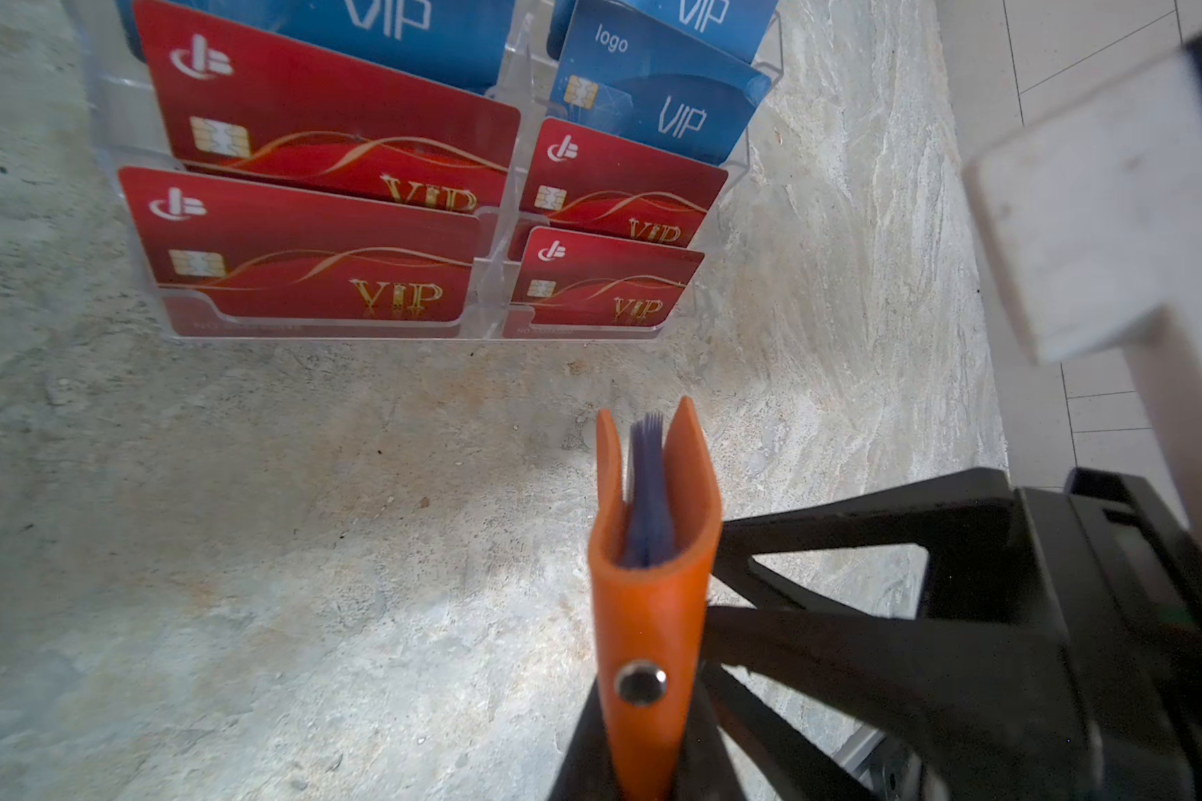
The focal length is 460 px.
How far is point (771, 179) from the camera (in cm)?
33.4
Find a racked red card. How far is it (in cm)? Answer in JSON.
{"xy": [591, 281], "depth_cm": 20.2}
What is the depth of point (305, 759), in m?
0.158
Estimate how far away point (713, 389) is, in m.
0.282
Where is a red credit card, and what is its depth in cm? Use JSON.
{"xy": [275, 110], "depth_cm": 12.2}
